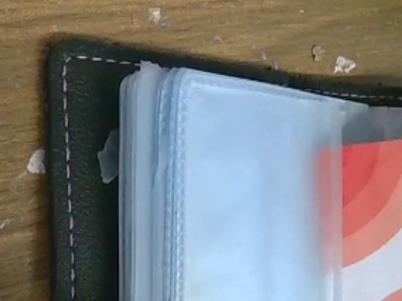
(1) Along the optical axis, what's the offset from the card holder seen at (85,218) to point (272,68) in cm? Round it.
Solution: 4 cm
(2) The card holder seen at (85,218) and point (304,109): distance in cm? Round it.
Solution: 5 cm
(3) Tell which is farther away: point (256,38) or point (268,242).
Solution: Point (256,38)
